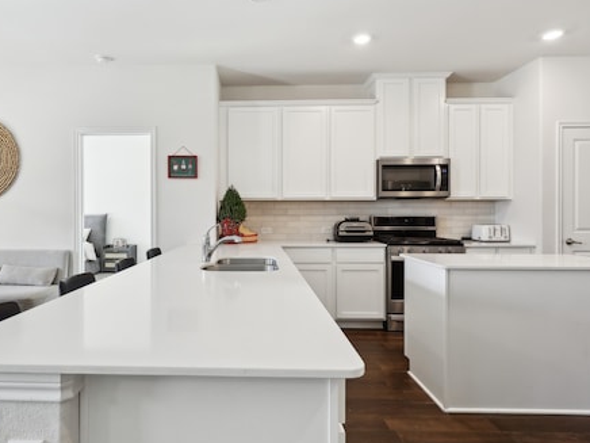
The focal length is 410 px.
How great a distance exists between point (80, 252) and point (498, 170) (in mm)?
4394

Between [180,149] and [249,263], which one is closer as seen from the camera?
[249,263]

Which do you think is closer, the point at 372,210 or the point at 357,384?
the point at 357,384

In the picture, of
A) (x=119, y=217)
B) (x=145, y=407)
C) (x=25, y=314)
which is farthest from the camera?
(x=119, y=217)

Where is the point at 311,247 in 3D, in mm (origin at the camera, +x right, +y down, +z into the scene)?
(150, 261, 4247)

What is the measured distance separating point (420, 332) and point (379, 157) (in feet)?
6.90

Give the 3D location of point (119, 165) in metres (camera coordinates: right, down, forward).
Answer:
(-2.66, -0.84, 5.96)

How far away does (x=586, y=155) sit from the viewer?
14.0ft

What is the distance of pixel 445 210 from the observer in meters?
4.89

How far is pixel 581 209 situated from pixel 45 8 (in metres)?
4.89

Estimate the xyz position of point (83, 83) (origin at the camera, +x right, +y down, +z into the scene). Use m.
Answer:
(-2.14, -1.40, 3.93)

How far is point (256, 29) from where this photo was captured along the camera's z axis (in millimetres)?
3236

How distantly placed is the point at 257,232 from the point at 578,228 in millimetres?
3091

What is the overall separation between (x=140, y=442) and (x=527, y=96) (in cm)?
471

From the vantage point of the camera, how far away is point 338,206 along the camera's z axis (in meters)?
4.79

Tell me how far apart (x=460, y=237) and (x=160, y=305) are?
424 centimetres

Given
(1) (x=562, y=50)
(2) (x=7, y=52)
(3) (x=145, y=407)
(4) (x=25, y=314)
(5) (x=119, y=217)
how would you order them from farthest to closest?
1. (5) (x=119, y=217)
2. (1) (x=562, y=50)
3. (2) (x=7, y=52)
4. (4) (x=25, y=314)
5. (3) (x=145, y=407)

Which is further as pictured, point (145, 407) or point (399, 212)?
point (399, 212)

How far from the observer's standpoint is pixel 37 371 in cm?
76

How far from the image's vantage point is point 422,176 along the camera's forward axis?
450cm

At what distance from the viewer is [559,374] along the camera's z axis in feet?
8.42

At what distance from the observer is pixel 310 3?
9.49ft

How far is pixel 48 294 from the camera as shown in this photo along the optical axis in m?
3.47
